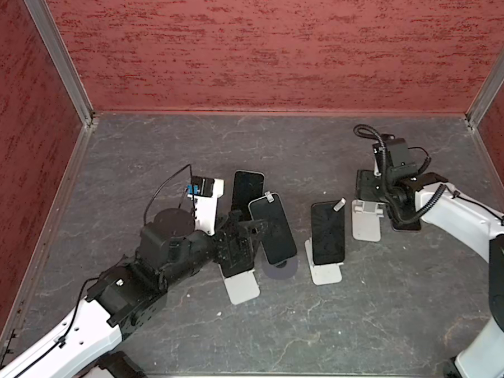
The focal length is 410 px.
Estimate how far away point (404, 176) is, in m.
0.749
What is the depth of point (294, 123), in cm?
122.0
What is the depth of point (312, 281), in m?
0.904
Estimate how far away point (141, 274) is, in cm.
57.4
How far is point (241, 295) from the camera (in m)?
0.876
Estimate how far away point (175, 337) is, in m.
0.833
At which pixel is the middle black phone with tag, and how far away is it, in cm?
(329, 218), 85.5 cm
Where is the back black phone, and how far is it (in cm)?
(246, 185), 94.4 cm
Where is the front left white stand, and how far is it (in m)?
(241, 287), 0.888 m
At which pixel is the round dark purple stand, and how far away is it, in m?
(284, 270), 0.924 m
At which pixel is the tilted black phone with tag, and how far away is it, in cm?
(269, 211), 85.9 cm
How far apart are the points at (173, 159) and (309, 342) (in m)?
0.587
